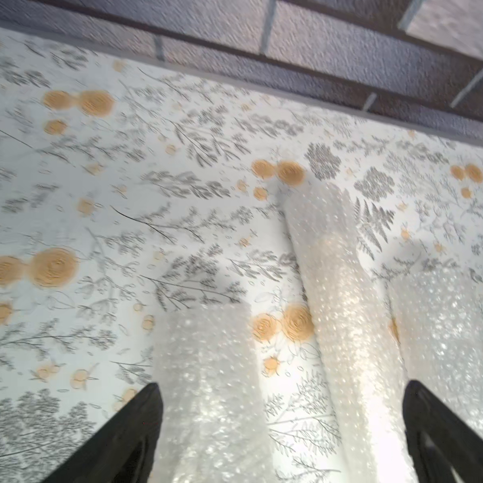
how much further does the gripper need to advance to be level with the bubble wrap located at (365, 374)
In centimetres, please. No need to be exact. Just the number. 11
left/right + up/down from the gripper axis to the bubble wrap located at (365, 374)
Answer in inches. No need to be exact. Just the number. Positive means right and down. (3, 5)
